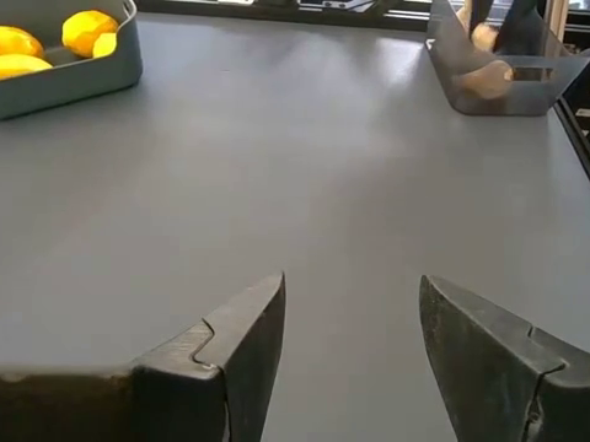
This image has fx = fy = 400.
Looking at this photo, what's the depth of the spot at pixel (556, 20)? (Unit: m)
0.495 metres.

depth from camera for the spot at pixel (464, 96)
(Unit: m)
0.460 metres.

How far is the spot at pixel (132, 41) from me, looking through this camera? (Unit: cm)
44.4 centimetres.

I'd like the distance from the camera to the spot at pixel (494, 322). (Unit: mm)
75 millimetres.

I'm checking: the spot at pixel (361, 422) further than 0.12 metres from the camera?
Yes.

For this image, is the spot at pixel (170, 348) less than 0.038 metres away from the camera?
No.

